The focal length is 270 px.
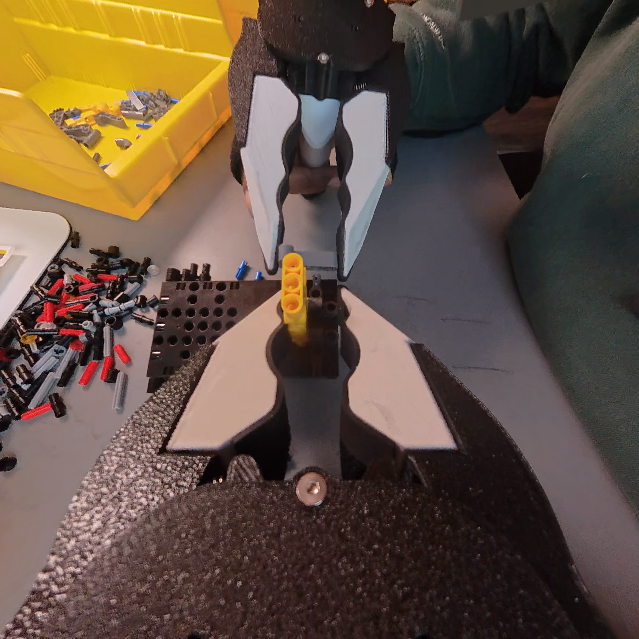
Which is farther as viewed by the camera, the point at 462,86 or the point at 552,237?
the point at 462,86

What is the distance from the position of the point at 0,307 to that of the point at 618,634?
41.9 cm

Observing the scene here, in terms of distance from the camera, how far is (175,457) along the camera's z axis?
6.1cm

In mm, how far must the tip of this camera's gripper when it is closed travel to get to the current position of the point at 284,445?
91

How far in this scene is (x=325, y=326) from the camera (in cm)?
14.1

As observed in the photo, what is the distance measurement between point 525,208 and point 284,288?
22.4 cm

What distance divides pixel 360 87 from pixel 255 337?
0.497ft

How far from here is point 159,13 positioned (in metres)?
0.262

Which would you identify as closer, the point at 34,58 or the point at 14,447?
the point at 14,447

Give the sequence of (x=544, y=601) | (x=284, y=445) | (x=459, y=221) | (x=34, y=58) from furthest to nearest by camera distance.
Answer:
(x=34, y=58), (x=459, y=221), (x=284, y=445), (x=544, y=601)

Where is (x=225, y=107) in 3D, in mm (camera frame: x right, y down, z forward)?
(-99, -223, 283)

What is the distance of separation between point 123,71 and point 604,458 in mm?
578

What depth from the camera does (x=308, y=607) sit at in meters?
0.039

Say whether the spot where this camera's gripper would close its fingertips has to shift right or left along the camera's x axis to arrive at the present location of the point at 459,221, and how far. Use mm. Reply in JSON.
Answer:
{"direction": "right", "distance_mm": 131}

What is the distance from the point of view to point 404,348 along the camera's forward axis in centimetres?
9.4

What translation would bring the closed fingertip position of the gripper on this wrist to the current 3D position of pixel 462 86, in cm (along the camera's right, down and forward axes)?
(14.1, -21.6, 11.3)

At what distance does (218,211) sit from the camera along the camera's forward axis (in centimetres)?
25.3

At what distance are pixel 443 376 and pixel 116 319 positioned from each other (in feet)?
0.704

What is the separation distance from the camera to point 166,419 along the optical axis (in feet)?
0.227

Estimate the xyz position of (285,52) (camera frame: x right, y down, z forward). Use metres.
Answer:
(-0.018, -0.139, 0.140)

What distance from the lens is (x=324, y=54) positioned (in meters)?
0.140

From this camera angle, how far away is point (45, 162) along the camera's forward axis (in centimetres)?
20.1

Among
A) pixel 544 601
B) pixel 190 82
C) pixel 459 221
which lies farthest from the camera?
pixel 190 82

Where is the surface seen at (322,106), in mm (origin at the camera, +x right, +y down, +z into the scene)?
(2, -130, 163)

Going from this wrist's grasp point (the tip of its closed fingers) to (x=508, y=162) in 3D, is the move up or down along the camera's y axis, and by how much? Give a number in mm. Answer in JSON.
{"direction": "up", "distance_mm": 207}

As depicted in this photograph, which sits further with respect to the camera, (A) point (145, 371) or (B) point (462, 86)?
(B) point (462, 86)

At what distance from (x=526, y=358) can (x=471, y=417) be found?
0.537ft
